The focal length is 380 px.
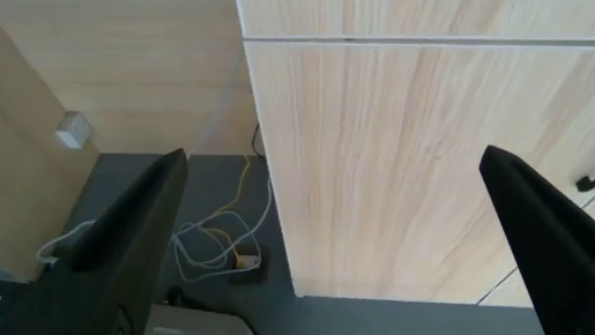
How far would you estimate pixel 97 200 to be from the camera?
3.985ft

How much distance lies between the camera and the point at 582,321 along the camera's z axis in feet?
0.246

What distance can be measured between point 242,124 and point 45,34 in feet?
1.903

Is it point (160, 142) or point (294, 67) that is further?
point (160, 142)

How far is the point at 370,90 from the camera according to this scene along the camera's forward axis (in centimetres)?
42.1

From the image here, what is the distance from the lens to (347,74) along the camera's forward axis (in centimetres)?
40.1

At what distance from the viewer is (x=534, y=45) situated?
14.17 inches

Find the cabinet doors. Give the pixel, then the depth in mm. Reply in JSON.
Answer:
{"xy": [426, 165], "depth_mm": 554}

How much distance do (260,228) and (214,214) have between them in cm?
15.0

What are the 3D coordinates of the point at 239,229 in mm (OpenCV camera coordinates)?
(-174, 189, 1143)

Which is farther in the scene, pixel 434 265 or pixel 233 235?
pixel 233 235

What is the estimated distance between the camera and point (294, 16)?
13.48 inches

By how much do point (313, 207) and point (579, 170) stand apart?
1.391 ft

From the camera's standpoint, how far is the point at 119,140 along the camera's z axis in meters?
1.381

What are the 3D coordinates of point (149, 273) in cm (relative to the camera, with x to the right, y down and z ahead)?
(-3.7, 2.6, 9.3)

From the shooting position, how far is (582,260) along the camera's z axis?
0.250ft

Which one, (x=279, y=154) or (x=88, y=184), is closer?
(x=279, y=154)

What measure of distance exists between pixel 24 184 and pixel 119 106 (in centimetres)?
34.6
